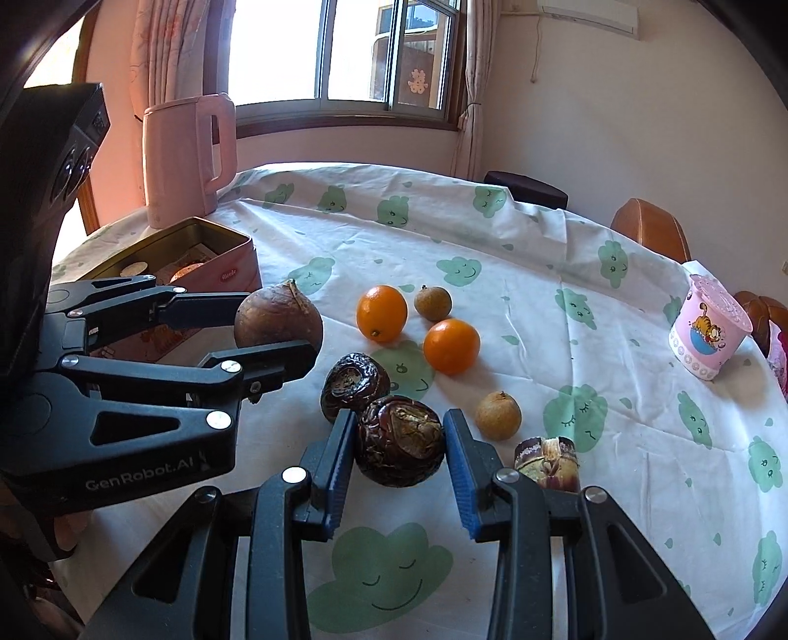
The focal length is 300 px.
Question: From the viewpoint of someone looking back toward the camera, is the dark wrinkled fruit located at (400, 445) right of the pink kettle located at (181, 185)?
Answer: no

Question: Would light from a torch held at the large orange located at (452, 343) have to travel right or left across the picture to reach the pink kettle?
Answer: left

